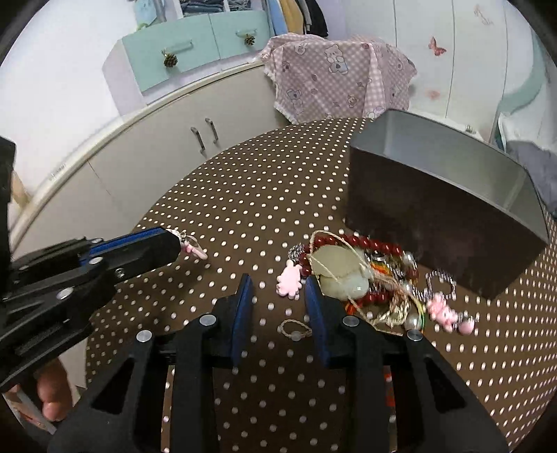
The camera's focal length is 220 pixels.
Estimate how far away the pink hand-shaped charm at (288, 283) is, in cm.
13.4
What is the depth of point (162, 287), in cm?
14.8
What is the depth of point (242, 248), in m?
0.160
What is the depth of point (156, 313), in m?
0.133
